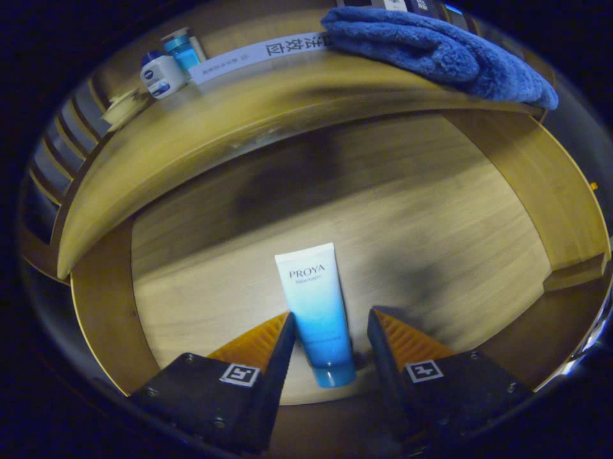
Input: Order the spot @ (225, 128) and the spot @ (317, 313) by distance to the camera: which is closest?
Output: the spot @ (225, 128)
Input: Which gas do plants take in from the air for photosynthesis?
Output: Carbon dioxide
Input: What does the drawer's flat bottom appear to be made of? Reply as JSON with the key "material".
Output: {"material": "wood"}
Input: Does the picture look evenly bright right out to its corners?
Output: No, the corners are very dark.
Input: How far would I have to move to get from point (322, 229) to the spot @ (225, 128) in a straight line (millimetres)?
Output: 126 mm
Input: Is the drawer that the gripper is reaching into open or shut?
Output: Open
